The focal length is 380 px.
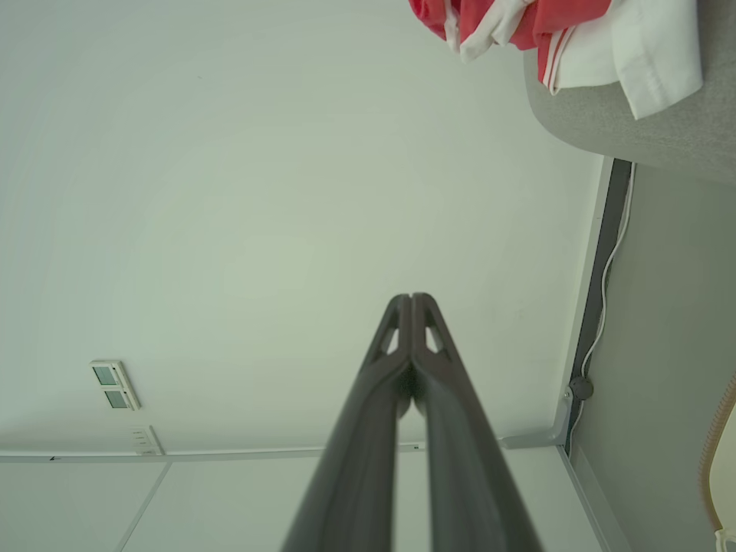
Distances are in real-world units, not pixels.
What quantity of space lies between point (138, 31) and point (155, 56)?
0.040 metres

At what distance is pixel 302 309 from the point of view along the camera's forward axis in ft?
2.871

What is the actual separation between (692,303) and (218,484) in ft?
3.469

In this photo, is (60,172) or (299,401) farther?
(299,401)

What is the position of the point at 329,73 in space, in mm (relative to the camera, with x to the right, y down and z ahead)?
(-68, -359, 671)

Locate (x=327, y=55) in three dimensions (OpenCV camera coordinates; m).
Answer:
(-0.069, -0.383, 0.655)

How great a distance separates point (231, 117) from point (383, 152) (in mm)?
284

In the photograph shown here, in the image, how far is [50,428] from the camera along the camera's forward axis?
96.7cm

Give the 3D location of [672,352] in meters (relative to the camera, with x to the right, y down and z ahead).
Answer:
(0.509, 0.128, 0.582)

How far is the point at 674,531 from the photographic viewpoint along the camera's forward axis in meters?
0.608

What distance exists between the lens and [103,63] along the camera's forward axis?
63.5 centimetres

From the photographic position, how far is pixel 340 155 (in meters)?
0.744

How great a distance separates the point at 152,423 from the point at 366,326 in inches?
23.67

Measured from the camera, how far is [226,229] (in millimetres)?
795

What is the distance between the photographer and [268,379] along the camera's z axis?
950 mm

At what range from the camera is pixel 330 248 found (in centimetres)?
82.2

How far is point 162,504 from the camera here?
0.906 metres

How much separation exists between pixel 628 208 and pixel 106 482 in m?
1.313

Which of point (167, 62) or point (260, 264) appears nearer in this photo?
point (167, 62)

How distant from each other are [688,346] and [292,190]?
0.749m

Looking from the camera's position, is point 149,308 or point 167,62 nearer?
point 167,62
